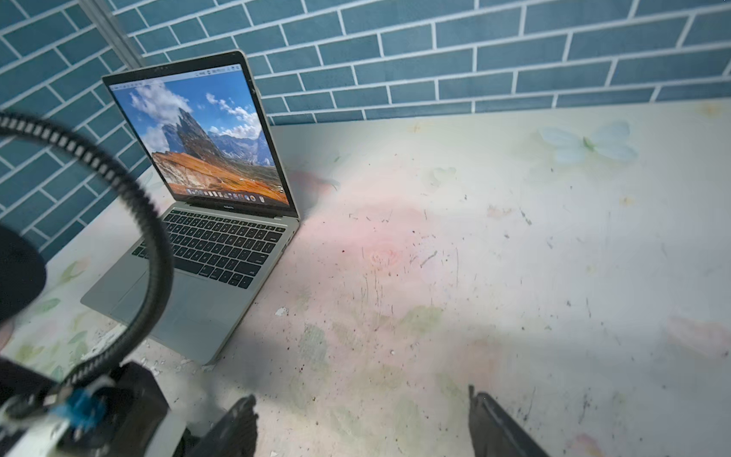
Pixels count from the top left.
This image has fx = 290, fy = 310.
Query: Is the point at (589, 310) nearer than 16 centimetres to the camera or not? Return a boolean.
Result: False
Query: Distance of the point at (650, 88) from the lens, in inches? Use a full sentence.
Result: In camera coordinates, the point at (650, 88) has a depth of 16.8 inches.
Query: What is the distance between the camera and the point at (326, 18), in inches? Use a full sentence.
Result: From the viewpoint of this photo, the point at (326, 18) is 20.2 inches away.
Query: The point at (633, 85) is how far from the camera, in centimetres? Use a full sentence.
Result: From where the picture was taken, the point at (633, 85) is about 43.0 centimetres away.
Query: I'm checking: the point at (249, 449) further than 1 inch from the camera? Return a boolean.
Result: True
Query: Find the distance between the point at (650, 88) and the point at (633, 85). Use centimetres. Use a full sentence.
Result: The 3D distance between the point at (650, 88) and the point at (633, 85) comes to 2.1 centimetres.
